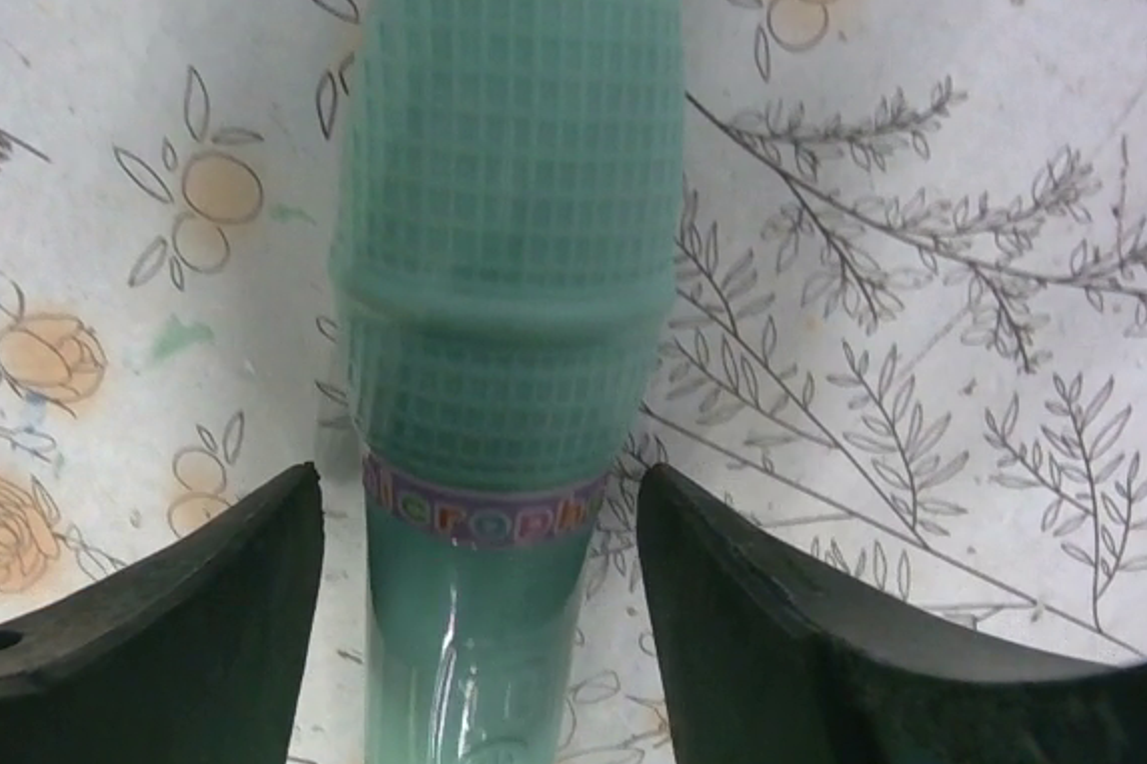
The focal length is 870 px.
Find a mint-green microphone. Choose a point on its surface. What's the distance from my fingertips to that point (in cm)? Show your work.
Where the fingertips would meet: pixel (478, 482), depth ~ 14.9 cm
Mint-green microphone: pixel (513, 141), depth ~ 11.2 cm
Ahead = object depth - fingertip depth = 11.2 - 14.9 = -3.7 cm
Right of the fingertips ~ 0.5 cm
Down from the fingertips ~ -4.9 cm
Distance = sqrt(ahead**2 + right**2 + down**2) = sqrt((-3.7)**2 + 0.5**2 + (-4.9)**2) = 6.2 cm
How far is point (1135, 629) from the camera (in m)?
0.16
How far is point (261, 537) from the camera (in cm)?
11.1
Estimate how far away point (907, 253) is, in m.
0.14
